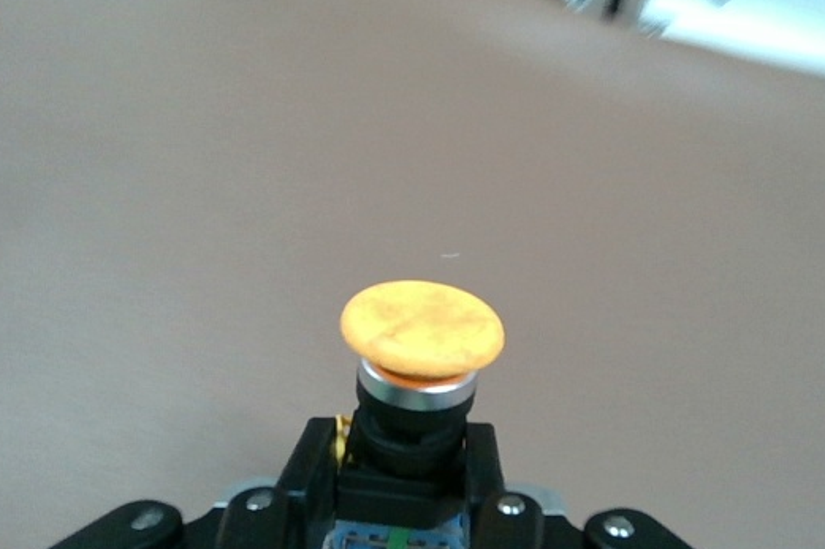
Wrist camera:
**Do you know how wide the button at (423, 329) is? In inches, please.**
Approximately 1.5 in.

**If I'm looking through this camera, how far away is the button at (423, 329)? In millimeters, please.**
Approximately 137 mm.

